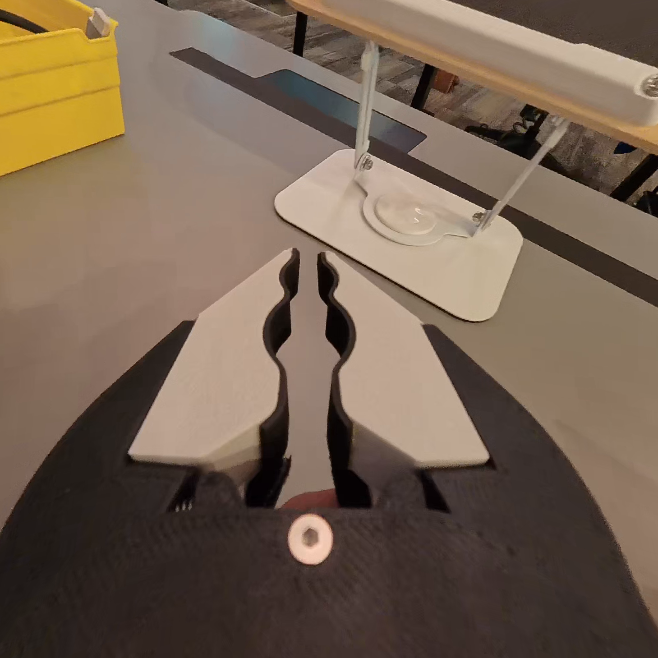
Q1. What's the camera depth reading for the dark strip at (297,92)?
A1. roughly 48.8 centimetres

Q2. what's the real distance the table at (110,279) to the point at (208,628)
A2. roughly 27.0 centimetres

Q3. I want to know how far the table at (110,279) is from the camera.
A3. roughly 25.8 centimetres

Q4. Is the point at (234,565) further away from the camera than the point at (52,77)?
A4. no

